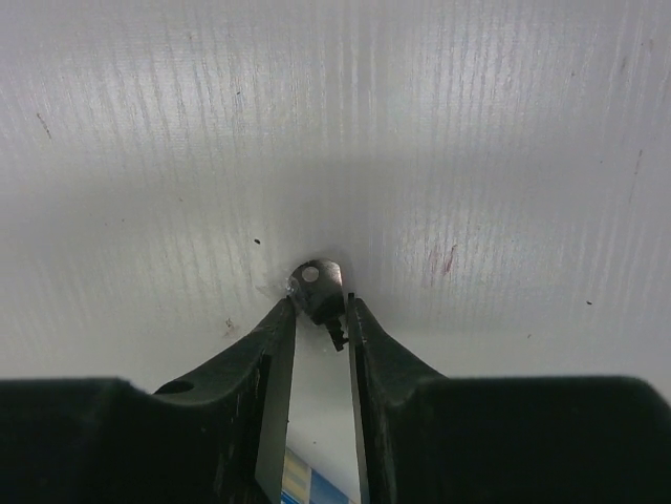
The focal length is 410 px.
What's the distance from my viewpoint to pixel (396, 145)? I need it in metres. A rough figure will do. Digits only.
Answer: 0.13
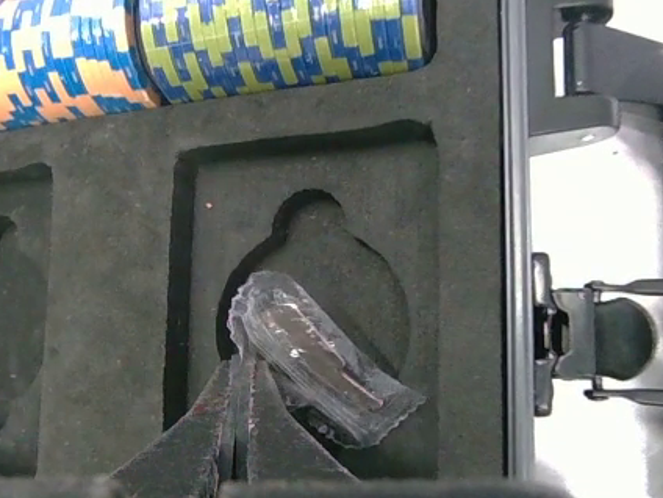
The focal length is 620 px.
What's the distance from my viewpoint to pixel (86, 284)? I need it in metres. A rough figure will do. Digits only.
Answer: 0.16
